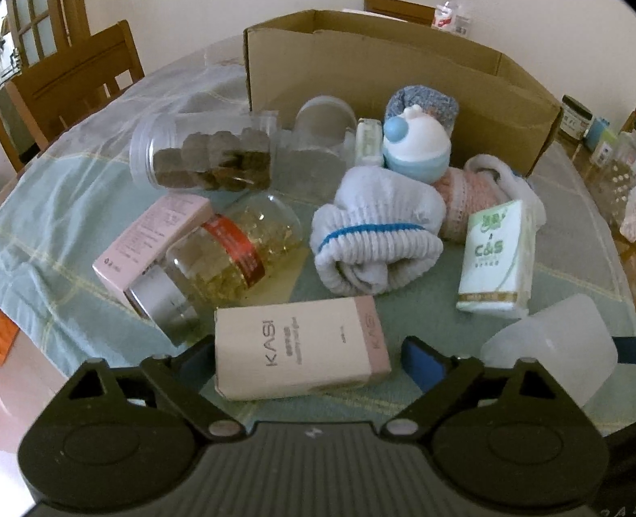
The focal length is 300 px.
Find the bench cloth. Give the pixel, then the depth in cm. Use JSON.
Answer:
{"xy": [418, 295], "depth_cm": 17.6}

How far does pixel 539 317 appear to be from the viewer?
0.125 meters

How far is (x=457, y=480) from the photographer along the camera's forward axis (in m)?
0.039

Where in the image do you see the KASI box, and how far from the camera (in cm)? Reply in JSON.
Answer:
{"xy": [300, 347], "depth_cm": 12.7}

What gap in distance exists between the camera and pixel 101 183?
22.8 centimetres

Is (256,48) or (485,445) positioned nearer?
(485,445)

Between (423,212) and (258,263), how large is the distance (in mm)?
95

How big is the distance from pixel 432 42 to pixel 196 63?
0.431m

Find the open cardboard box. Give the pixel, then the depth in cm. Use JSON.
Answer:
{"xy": [398, 76], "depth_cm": 20.7}

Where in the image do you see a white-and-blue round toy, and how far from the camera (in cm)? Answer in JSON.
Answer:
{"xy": [418, 149], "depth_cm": 16.3}

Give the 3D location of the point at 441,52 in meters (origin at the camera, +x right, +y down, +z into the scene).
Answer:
(0.176, -0.295, 0.332)

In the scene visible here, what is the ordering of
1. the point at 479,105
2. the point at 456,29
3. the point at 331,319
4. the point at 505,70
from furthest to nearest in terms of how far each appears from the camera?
1. the point at 456,29
2. the point at 505,70
3. the point at 479,105
4. the point at 331,319

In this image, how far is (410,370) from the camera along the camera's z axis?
0.130 m

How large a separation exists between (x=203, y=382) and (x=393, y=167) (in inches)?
6.29

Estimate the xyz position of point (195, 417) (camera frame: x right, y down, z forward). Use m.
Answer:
(-0.029, 0.038, 0.061)

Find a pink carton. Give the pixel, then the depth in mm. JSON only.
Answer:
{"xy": [151, 238], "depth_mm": 155}

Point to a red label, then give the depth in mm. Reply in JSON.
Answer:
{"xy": [239, 252], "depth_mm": 140}

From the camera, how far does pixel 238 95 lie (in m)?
0.341

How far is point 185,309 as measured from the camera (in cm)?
12.6

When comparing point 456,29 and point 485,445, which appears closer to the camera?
point 485,445

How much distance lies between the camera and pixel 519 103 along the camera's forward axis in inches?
7.31

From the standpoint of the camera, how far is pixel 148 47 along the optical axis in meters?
1.171

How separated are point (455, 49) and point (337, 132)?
279 mm
